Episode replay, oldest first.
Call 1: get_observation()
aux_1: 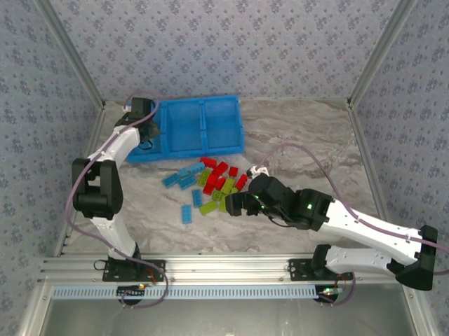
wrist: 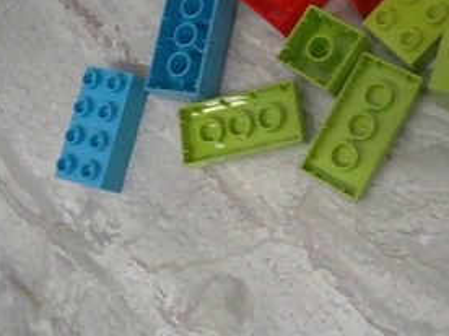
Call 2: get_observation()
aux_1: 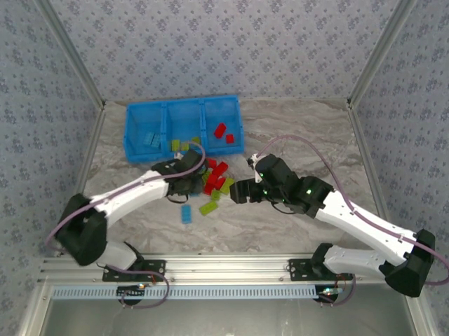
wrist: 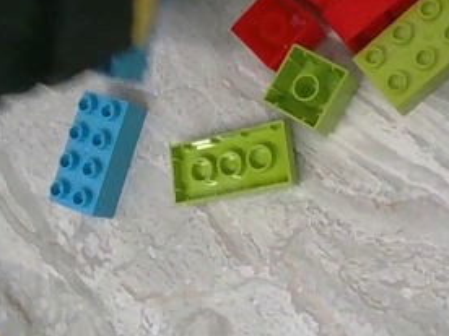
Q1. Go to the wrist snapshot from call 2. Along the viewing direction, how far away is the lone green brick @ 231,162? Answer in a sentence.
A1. The camera is 31.9 cm from the lone green brick @ 231,162.

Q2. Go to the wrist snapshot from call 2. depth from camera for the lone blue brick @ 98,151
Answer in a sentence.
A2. The lone blue brick @ 98,151 sits about 34.4 cm away.

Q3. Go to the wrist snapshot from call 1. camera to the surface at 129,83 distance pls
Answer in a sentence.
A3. The camera is 33.9 cm from the surface at 129,83.

